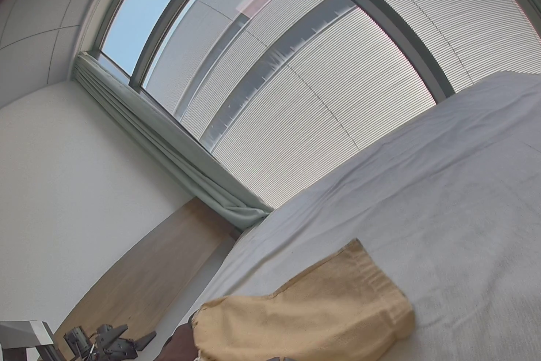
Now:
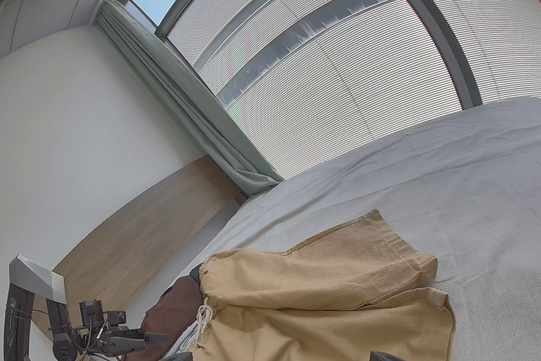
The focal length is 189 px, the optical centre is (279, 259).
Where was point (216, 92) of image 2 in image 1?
[200, 132]
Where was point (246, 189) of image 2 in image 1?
[238, 224]
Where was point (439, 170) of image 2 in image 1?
[420, 179]
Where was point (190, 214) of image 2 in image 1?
[187, 258]
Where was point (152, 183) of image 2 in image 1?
[146, 232]
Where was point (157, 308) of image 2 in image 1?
[160, 360]
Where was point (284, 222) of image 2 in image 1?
[271, 259]
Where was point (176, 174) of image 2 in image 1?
[168, 220]
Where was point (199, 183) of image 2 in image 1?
[192, 225]
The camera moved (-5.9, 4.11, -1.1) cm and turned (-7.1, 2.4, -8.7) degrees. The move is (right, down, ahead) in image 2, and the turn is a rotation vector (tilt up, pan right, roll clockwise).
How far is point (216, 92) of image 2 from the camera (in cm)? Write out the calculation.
Match in image 1: (200, 132)
Lens distortion: too large to triangulate
Estimated depth ≈ 101.9 cm
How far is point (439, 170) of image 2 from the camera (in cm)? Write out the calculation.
Match in image 1: (420, 179)
Lens distortion: too large to triangulate
Estimated depth ≈ 32.6 cm
